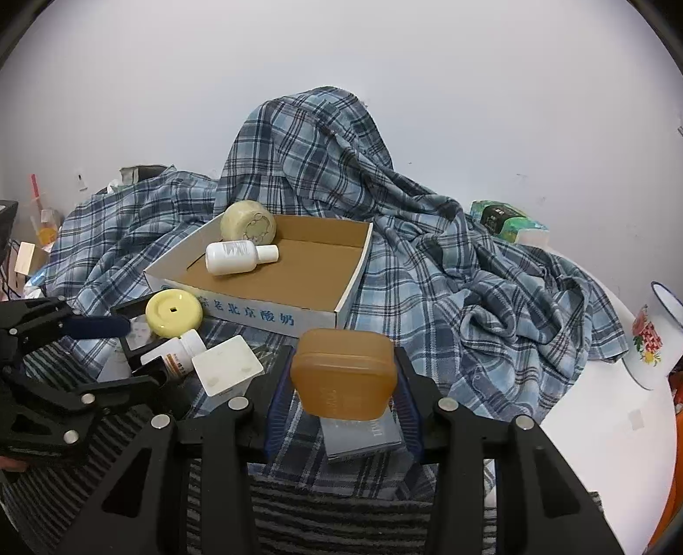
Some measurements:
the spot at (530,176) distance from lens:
447 millimeters
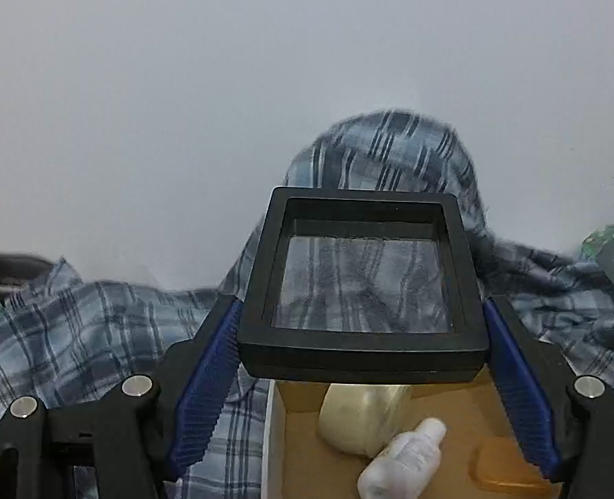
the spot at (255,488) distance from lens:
272 millimeters
